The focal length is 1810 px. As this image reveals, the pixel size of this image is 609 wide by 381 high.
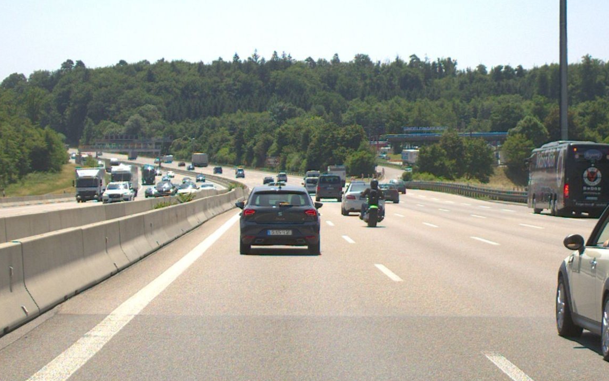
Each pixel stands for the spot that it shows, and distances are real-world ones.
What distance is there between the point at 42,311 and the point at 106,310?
93.9 inches

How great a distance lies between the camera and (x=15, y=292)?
60.6 ft

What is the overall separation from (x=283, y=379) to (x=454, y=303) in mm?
9102

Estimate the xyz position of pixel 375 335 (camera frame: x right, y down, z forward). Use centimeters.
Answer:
(72, 145, 1825)

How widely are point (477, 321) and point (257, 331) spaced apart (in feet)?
9.48

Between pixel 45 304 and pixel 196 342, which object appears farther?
pixel 45 304

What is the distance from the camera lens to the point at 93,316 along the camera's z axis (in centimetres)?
2033

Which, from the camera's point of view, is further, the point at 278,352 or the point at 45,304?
the point at 45,304

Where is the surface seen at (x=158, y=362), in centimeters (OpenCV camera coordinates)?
(-124, 145, 1537)

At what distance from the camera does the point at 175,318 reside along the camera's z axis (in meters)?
20.4

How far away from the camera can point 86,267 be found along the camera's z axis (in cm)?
2444

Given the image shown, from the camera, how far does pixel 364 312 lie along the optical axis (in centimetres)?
2127

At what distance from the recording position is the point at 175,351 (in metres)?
16.5

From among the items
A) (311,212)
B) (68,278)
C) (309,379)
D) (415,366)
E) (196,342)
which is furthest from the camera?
(311,212)

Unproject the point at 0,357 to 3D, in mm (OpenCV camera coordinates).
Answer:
(-2670, 1455, 15891)

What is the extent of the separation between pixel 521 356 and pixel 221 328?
3.96m

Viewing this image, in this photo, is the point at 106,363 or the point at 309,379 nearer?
the point at 309,379

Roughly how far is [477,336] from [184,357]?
11.8ft

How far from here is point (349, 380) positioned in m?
14.2

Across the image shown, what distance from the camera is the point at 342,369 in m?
14.9

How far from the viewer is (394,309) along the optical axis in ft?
72.0

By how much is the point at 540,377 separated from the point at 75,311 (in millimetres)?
8090

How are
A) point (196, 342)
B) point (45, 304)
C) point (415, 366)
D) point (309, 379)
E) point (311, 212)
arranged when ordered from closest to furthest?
point (309, 379) < point (415, 366) < point (196, 342) < point (45, 304) < point (311, 212)
